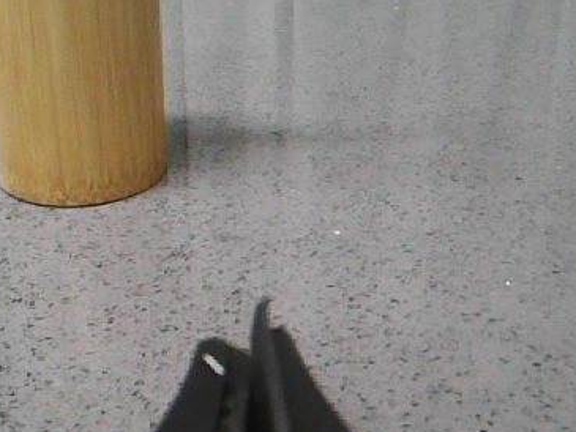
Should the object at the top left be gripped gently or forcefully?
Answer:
Gently
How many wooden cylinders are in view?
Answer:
Just one
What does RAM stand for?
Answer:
Random access memory
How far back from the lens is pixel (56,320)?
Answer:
Roughly 270 mm.
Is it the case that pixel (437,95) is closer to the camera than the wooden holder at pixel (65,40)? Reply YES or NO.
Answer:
NO.
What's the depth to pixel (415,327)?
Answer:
Roughly 271 mm.
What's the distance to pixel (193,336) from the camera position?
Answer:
Roughly 264 mm.
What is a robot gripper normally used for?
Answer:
It is used to grasp and move objects.
